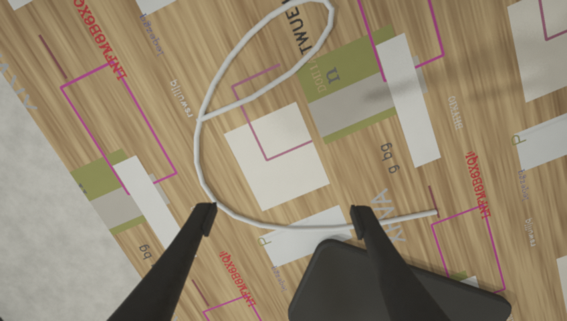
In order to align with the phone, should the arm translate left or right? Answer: right
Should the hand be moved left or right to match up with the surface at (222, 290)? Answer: left
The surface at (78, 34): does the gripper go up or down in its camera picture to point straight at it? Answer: up
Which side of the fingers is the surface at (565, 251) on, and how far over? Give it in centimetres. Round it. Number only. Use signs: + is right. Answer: +21
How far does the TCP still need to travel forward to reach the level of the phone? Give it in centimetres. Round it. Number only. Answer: 4
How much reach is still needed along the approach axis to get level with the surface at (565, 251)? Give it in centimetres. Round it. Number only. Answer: 6
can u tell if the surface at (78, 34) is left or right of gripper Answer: left
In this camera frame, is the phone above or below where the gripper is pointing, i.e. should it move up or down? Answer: down
